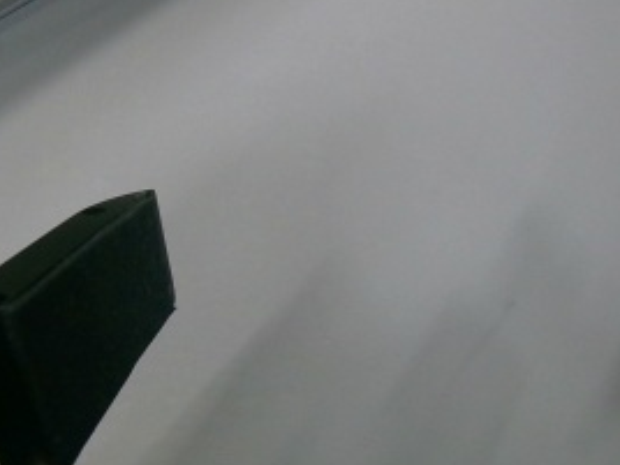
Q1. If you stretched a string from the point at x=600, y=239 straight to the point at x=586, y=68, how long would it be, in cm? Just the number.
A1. 6.3

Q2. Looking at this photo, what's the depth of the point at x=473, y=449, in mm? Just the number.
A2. 107

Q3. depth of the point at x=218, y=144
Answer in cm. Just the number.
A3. 15.7

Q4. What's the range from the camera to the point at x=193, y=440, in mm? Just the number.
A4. 117

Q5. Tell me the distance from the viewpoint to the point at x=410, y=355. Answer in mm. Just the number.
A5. 119

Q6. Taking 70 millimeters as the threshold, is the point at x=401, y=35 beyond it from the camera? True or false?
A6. True

